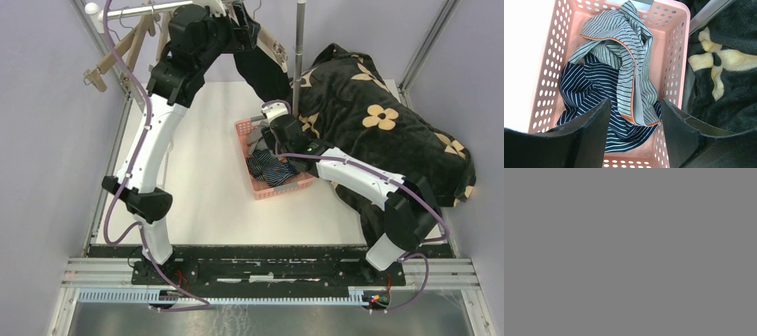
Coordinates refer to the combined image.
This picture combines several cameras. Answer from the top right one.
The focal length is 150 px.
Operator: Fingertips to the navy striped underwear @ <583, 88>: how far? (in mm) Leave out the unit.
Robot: 148
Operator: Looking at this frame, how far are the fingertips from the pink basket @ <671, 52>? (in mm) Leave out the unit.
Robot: 174
